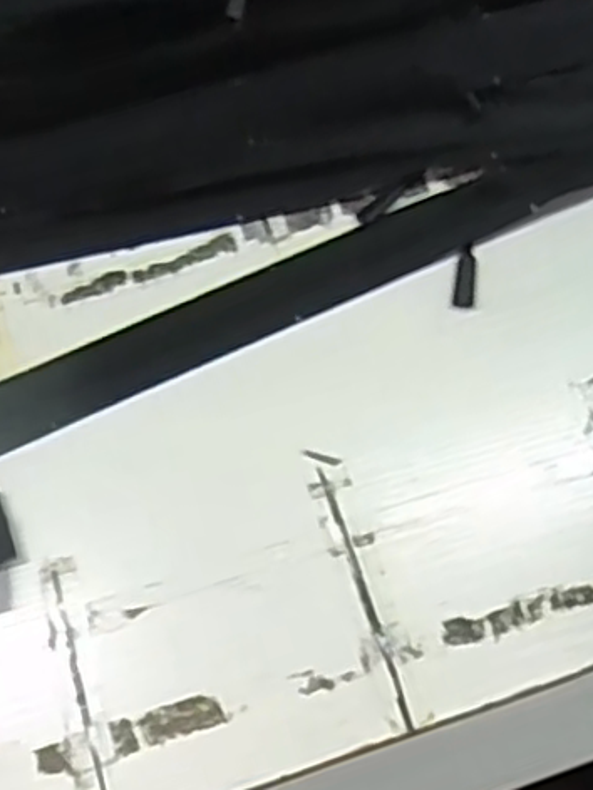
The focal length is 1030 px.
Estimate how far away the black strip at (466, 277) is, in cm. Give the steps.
Edge pixels: (467, 244), (464, 310)
Real size ≈ 2.9 cm
Size in pixels = sqrt((467 - 464)^2 + (310 - 244)^2) = 66 px
Depth = focal length * real size / size in pixels = 1030 * 2.9 / 66 = 45.3 cm
